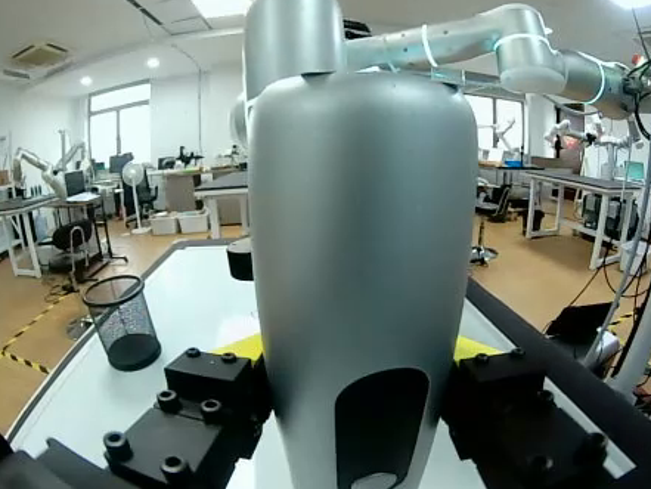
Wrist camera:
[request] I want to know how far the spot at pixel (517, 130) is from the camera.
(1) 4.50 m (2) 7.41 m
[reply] 1
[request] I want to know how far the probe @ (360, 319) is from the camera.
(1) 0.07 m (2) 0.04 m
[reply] 1
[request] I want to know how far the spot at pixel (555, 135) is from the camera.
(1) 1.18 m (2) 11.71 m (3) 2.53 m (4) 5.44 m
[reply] 3
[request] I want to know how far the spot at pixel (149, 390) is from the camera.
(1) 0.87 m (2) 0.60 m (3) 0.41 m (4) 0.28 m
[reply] 4
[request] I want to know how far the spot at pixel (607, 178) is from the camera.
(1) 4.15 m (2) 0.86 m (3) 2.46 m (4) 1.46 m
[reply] 3
